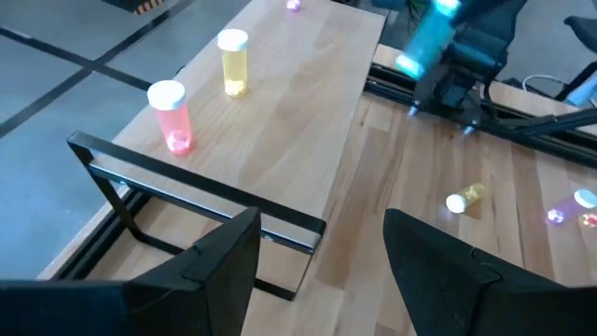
### The spot at pixel (534,275) or the yellow bottle at (233,63): which one is nearer the camera?
Comparing the spot at pixel (534,275) with the yellow bottle at (233,63), the nearer to the camera is the spot at pixel (534,275).

### The red bottle at (172,116) or the spot at pixel (238,217): which one is nearer the camera?
Comparing the red bottle at (172,116) with the spot at pixel (238,217), the nearer to the camera is the spot at pixel (238,217).

### The spot at pixel (17,81) or the spot at pixel (378,119): which one is nearer the camera?
Comparing the spot at pixel (17,81) with the spot at pixel (378,119), the nearer to the camera is the spot at pixel (378,119).

### The spot at pixel (248,91) or the spot at pixel (577,131): which one is nearer the camera?
Comparing the spot at pixel (248,91) with the spot at pixel (577,131), the nearer to the camera is the spot at pixel (248,91).

